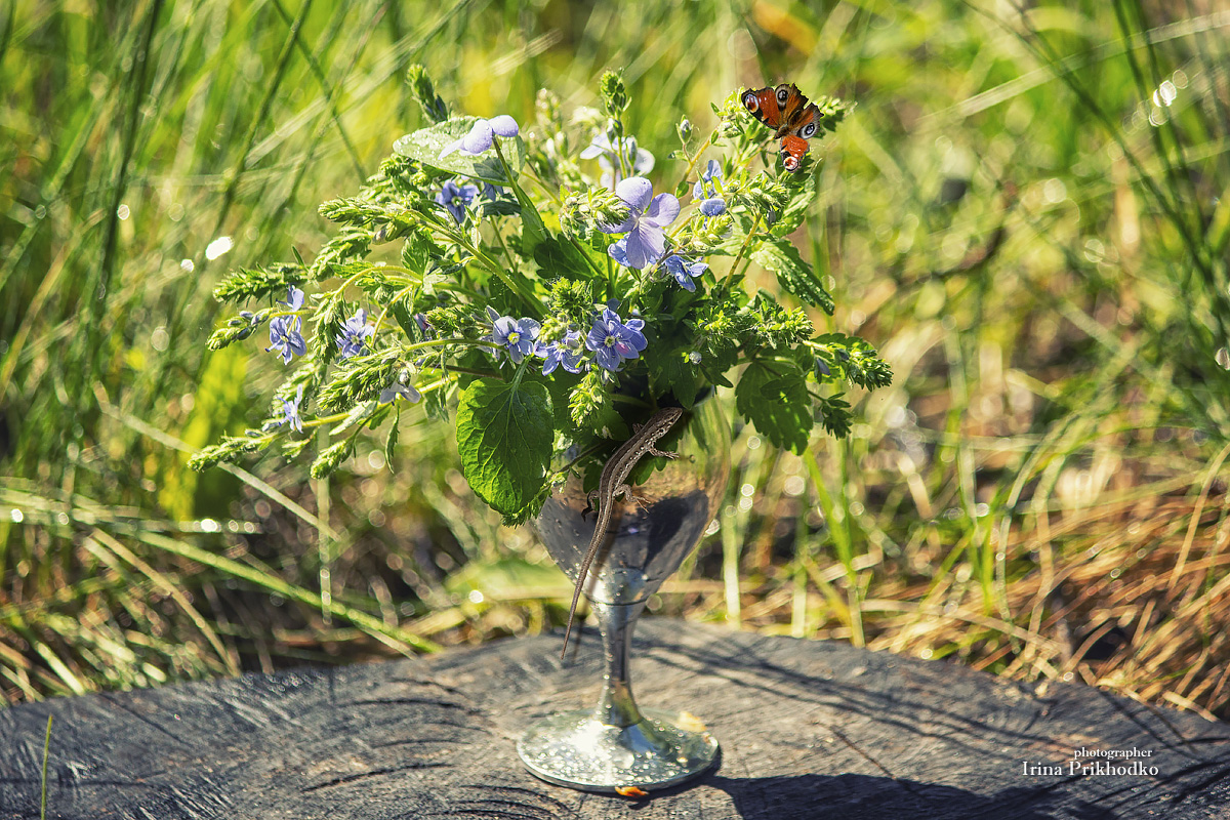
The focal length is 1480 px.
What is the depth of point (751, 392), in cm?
38.8
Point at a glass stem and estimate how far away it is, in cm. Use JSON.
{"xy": [616, 663], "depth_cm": 42.8}
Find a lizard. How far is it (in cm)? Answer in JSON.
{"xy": [619, 488], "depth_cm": 38.3}
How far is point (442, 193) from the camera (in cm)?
38.9
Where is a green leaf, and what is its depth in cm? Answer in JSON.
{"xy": [505, 443], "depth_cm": 36.4}
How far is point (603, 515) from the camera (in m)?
0.384
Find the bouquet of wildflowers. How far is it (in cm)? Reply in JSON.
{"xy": [551, 297], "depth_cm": 36.1}
